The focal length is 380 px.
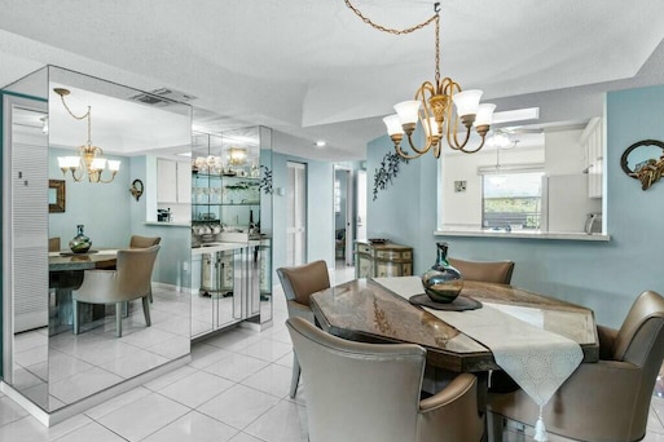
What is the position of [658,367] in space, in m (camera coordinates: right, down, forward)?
(1.30, 0.59, 1.65)

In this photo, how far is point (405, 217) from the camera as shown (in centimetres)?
429

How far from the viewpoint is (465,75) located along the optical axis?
3000mm

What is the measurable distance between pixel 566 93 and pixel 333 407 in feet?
9.40

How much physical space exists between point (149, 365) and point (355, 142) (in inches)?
136

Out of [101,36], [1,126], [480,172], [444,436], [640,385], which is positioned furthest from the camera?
[480,172]

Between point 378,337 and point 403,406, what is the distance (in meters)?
0.42

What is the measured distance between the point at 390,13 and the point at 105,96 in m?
1.94

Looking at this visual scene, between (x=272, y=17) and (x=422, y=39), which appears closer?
(x=272, y=17)

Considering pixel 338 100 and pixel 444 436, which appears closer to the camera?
pixel 444 436

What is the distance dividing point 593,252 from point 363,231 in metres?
5.82

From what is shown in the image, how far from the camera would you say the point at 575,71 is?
9.08 ft

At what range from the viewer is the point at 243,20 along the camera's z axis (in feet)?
6.93

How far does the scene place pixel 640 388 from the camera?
1621 mm

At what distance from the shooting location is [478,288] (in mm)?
2615

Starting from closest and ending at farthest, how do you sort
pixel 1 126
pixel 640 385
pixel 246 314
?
pixel 640 385 → pixel 1 126 → pixel 246 314

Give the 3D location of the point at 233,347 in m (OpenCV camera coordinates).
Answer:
(-0.95, 1.20, 3.56)

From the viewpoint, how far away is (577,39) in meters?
2.56

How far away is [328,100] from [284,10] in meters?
1.62

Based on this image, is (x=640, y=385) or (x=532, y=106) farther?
(x=532, y=106)

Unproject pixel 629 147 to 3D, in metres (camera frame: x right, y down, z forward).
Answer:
(2.24, -0.56, 3.06)

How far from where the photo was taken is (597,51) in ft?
8.68

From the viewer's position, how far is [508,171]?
7.43m
